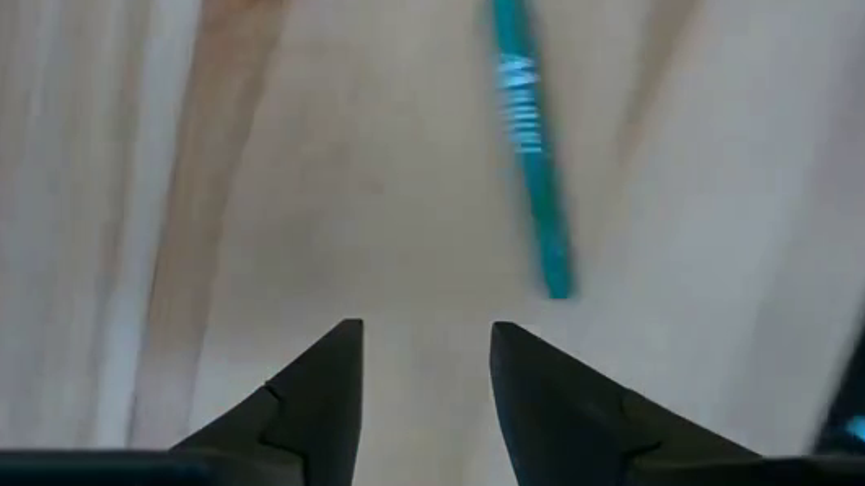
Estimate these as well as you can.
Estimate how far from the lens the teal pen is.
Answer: About 0.126 metres
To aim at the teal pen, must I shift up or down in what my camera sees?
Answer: Up
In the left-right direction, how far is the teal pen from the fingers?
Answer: 0.021 metres right
